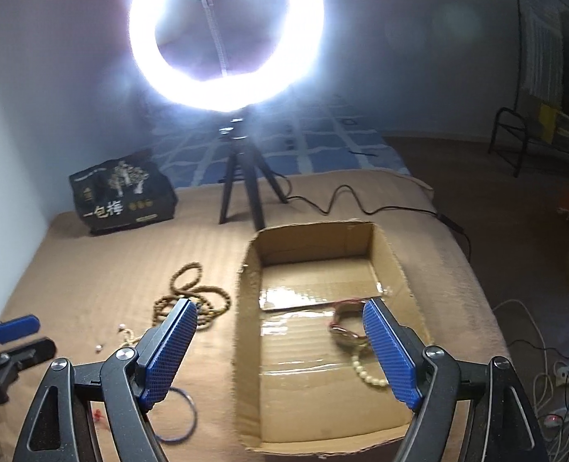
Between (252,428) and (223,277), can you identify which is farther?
(223,277)

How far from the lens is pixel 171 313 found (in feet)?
0.312

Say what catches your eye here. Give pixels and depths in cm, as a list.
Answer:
- cardboard box (244, 331): 24.1 cm

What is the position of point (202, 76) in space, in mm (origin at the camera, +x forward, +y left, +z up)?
(281, 108, 205)

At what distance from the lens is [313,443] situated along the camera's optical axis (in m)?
0.175

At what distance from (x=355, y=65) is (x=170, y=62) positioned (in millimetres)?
1413

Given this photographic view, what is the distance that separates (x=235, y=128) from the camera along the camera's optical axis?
0.336 meters

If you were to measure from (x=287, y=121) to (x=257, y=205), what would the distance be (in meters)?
0.675

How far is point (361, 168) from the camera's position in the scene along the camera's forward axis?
0.580m

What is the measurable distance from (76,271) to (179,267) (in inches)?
10.28

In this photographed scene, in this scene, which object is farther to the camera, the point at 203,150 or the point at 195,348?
the point at 203,150

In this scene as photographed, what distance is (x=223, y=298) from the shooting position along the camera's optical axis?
33.1 cm

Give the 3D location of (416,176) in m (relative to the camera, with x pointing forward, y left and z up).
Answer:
(1.163, -0.679, 0.278)

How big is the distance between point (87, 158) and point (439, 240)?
1.051 m

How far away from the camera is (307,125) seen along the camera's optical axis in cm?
87.7

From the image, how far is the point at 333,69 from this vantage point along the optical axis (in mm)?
1310

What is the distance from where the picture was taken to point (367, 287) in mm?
310

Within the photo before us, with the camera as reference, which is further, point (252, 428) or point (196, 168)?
point (196, 168)
